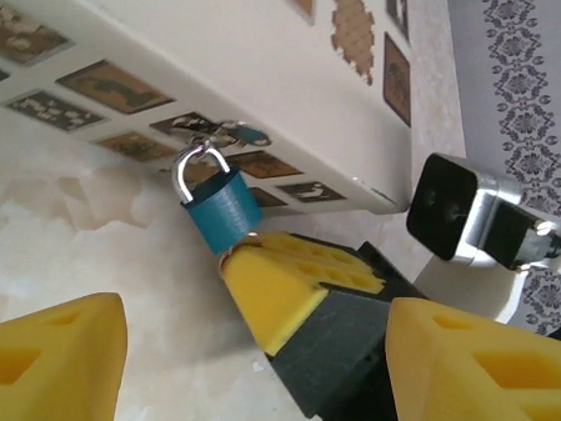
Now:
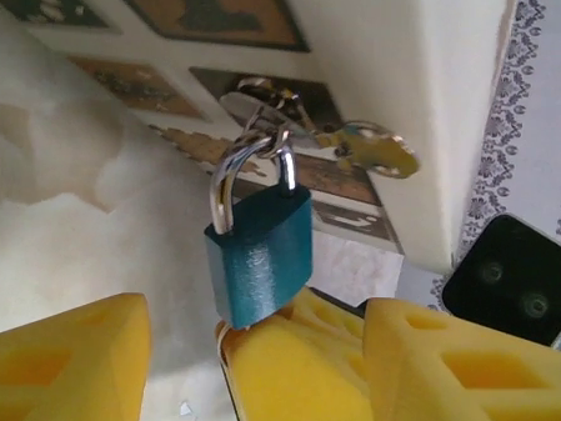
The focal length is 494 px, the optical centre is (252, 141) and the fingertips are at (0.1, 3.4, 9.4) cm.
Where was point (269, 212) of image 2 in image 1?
[212, 184]
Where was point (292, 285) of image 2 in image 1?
[244, 222]
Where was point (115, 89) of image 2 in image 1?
[127, 152]
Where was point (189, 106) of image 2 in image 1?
[165, 147]
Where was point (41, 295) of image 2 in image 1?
[116, 285]
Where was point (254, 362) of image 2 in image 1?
[236, 274]
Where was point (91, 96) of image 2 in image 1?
[114, 161]
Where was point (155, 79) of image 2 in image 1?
[140, 137]
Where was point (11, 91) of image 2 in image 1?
[66, 169]
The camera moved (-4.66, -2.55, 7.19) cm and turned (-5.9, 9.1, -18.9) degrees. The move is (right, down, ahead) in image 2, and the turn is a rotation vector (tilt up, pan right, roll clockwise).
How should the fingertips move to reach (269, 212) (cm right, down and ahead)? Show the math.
Same point in image 1: (212, 184)
Lens distortion: small
Corrected for the turn = (212, 184) rotated by (5.9, -9.1, 18.9) degrees = (129, 106)
Disparity in x = 129 - 269 = -140 px
Pixels from centre = 129 - 252 = -123 px
Depth = (focal length * move right - pixels from centre * move ahead) / disparity = (494 * (-4.66) - (-123) * 7.19) / (-140) = (-2302.04 - (-884.37)) / (-140) = -1417.67 / (-140) = 10.1 cm
Right of the camera = (x - centre x) * depth / focal length = (269 - 252) * 10.1 / 494 = 0.3 cm
Down from the camera = (y - centre y) * depth / focal length = (212 - 141) * 10.1 / 494 = 1.5 cm
Offset = (right, down, depth) - fingertips = (0.3, 1.5, 10.1) - (0.1, 3.4, 9.4) = (0.2, -1.9, 0.7) cm
Would closing now pinch that exact spot? no
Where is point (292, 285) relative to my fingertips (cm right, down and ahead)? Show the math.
Same point in image 1: (244, 222)
Lens distortion: small
Corrected for the turn = (244, 222) rotated by (5.9, -9.1, 18.9) degrees = (149, 152)
Disparity in x = 149 - 292 = -143 px
Pixels from centre = 149 - 252 = -103 px
Depth = (focal length * move right - pixels from centre * move ahead) / disparity = (494 * (-4.66) - (-103) * 7.19) / (-143) = (-2302.04 - (-740.57)) / (-143) = -1561.47 / (-143) = 10.9 cm
Right of the camera = (x - centre x) * depth / focal length = (292 - 252) * 10.9 / 494 = 0.9 cm
Down from the camera = (y - centre y) * depth / focal length = (285 - 141) * 10.9 / 494 = 3.2 cm
Offset = (right, down, depth) - fingertips = (0.9, 3.2, 10.9) - (0.1, 3.4, 9.4) = (0.8, -0.2, 1.5) cm
Would closing now pinch that exact spot? maybe
